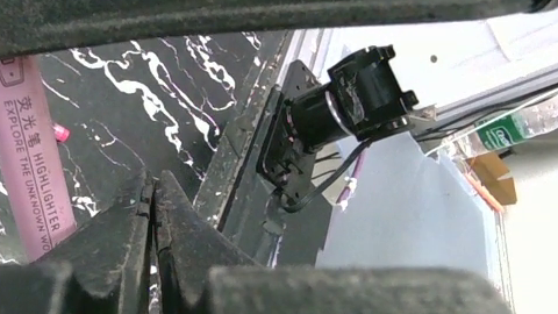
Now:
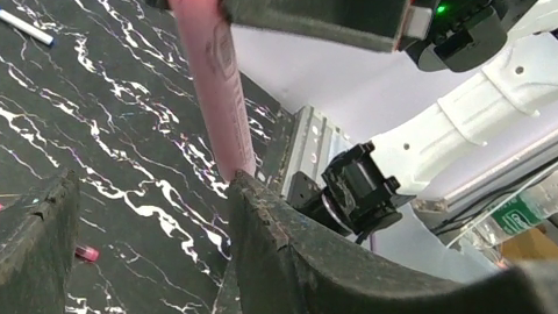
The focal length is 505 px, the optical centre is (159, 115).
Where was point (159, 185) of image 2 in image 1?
[146, 58]
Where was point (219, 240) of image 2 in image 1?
[206, 128]
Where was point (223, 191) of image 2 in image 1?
[216, 73]
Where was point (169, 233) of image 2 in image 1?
[152, 115]
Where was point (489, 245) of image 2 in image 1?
[464, 157]
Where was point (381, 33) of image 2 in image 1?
moved
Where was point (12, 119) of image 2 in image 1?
out of view
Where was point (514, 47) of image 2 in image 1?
out of view
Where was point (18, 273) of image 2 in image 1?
on the gripper
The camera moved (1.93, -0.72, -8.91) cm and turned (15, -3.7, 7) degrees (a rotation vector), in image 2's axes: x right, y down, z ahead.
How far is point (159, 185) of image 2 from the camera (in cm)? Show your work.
Same point in image 1: (146, 58)
Lens distortion: small
Without the rotation = (146, 58) rotated by (-15, 3.7, -7) degrees = (180, 191)
Disparity in x = 180 - 159 = 21 px
Pixels from centre = 180 - 159 = 21 px
Depth = (focal length * move right - pixels from centre * move ahead) / disparity = (505 * 1.93 - 21 * (-8.91)) / 21 = (974.65 - (-187.11)) / 21 = 1161.76 / 21 = 55.3 cm
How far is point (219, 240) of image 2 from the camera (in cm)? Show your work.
Same point in image 1: (206, 128)
Lens distortion: small
Without the rotation = (206, 128) rotated by (-15, 3.7, -7) degrees = (252, 256)
Disparity in x = 252 - 219 = 33 px
Pixels from centre = 252 - 159 = 93 px
Depth = (focal length * move right - pixels from centre * move ahead) / disparity = (505 * 1.93 - 93 * (-8.91)) / 33 = (974.65 - (-828.63)) / 33 = 1803.28 / 33 = 54.6 cm
